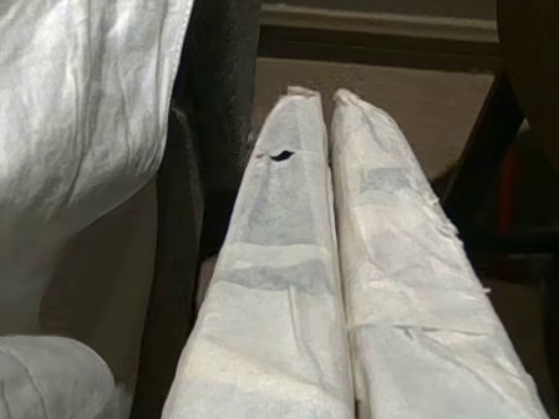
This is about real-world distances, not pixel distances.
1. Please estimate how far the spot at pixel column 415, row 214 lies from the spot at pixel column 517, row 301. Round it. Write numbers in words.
Seventy-five centimetres.
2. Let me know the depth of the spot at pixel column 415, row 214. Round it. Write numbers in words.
Ten centimetres.
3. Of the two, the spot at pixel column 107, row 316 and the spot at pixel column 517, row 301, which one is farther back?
The spot at pixel column 517, row 301.
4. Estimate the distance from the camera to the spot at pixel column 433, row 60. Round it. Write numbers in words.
Ninety-nine centimetres.
